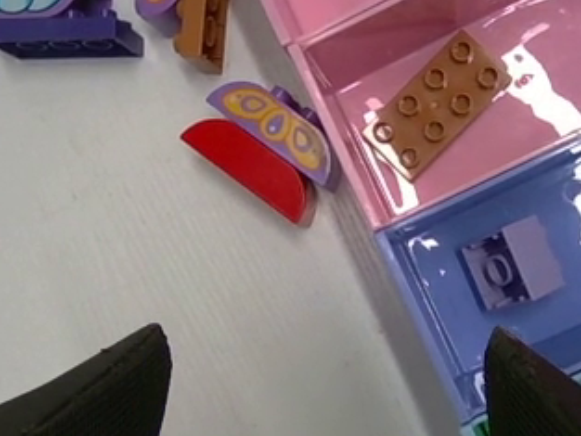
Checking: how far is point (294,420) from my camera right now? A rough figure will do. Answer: About 33 cm.
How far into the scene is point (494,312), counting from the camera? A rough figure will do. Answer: About 32 cm.
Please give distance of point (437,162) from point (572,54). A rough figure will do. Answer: About 8 cm.
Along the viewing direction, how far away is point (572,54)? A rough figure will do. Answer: About 31 cm.
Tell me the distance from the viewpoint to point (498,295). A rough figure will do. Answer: About 30 cm.
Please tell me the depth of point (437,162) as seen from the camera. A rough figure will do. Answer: About 32 cm.
